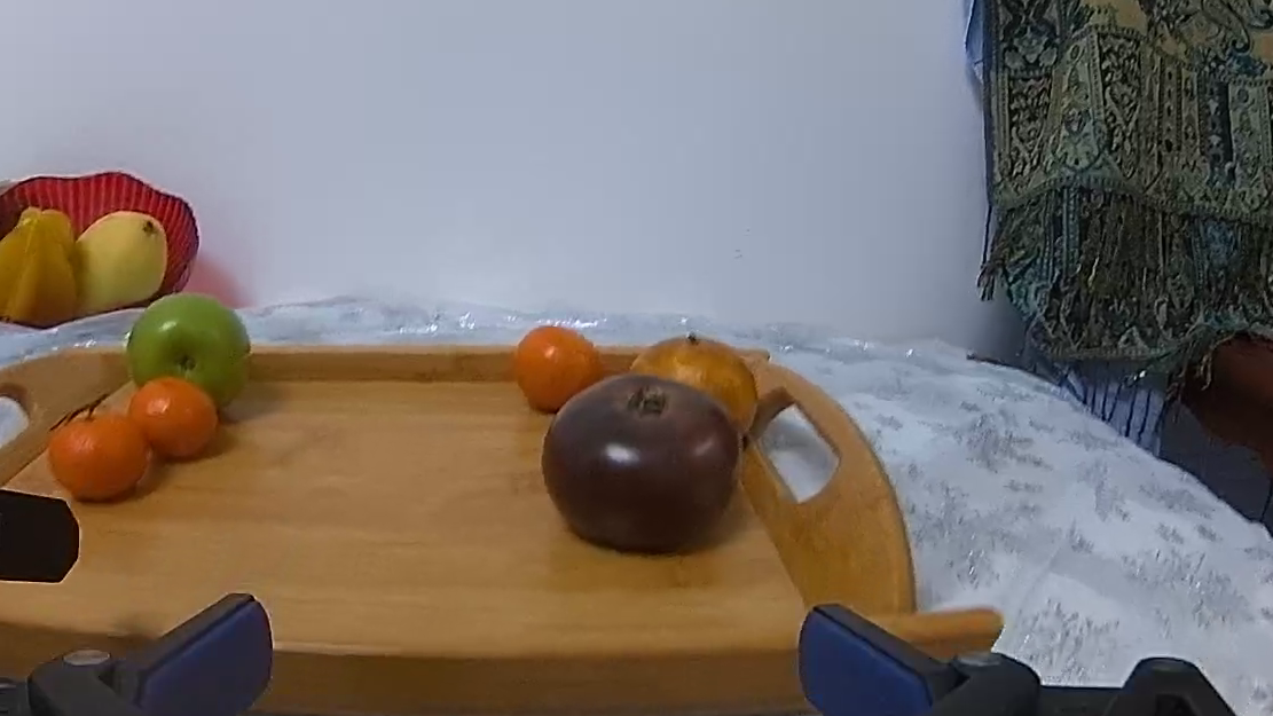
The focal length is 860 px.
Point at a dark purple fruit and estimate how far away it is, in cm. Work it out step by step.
Pixel: (639, 461)
Endpoints: (544, 445), (735, 483)
Size in pixels = √((735 − 544)² + (483 − 445)²) = 195 px
True size ≈ 6.2 cm
Distance from the camera = focal length × true size / size in pixels = 860 × 6.2 / 195 = 27.3 cm
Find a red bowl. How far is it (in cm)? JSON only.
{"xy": [86, 197], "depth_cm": 67.8}
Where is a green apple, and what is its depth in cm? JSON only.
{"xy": [194, 337], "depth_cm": 34.9}
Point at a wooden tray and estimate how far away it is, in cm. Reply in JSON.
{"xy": [372, 492], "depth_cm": 30.9}
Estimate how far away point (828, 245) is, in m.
0.73
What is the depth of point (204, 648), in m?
0.10
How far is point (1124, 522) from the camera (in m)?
0.31
